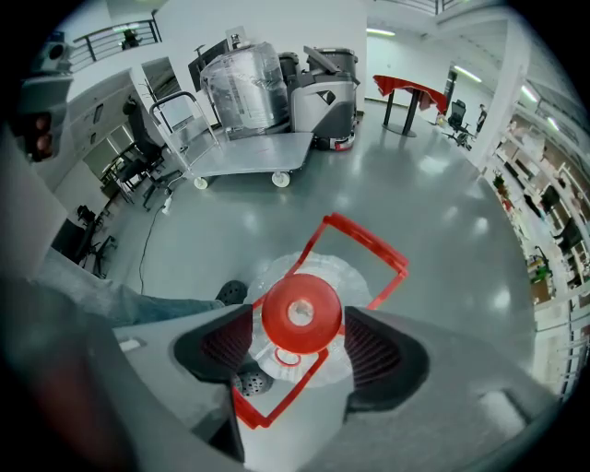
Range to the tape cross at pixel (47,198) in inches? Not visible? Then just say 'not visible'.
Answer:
not visible
The flat grey cart at pixel (250,152) is how far from the camera in inches? Not visible? Then just say 'not visible'.
Answer:
38.8 inches.
Estimate the distance from the camera to the surface at (343,122). Report lengths in inches.
Answer:
37.1 inches.
What's the depth to the surface at (198,243) in inches?
Answer:
32.2 inches.
